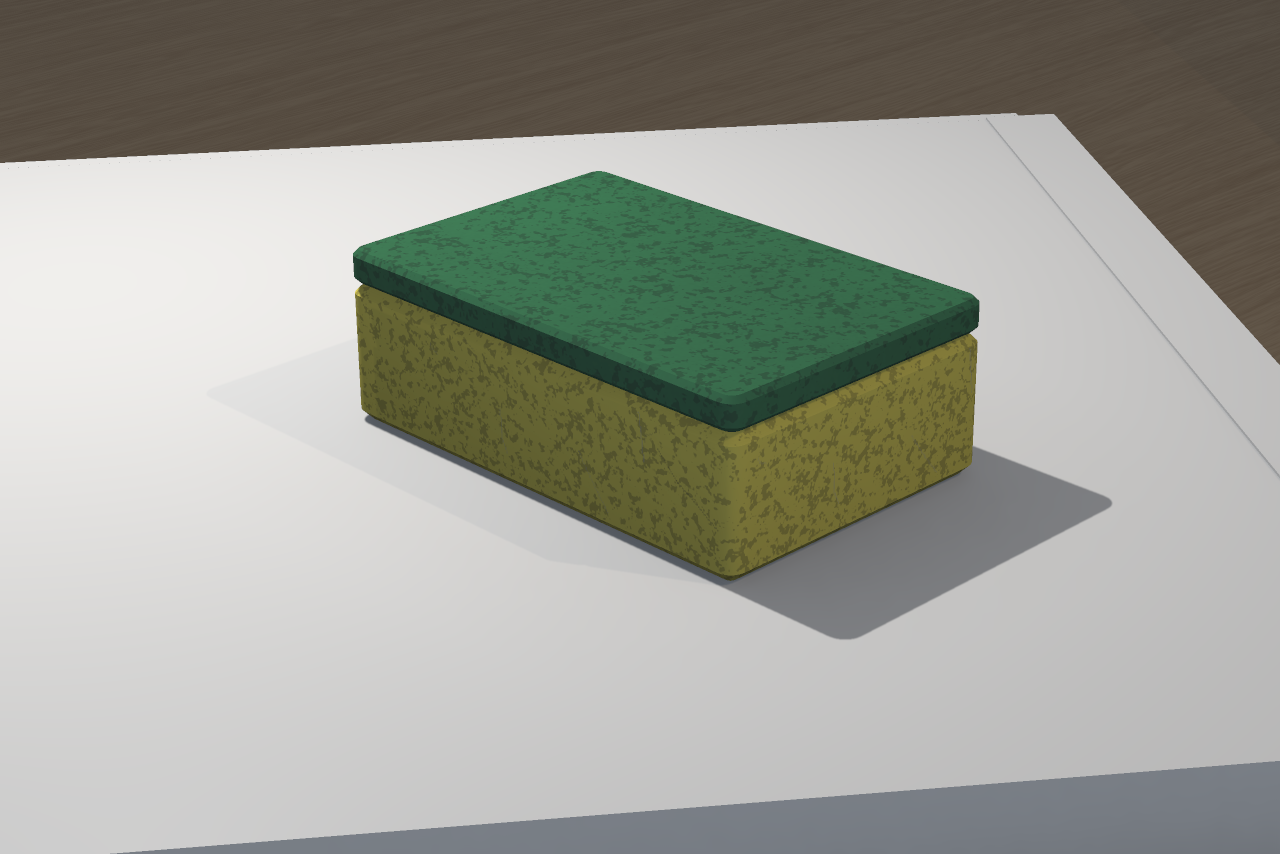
Measured end to end, the sponge seen at column 669, row 366 is approximately 10.8 cm.
The distance between the lens and the sponge seen at column 669, row 366 is 40.7 cm.
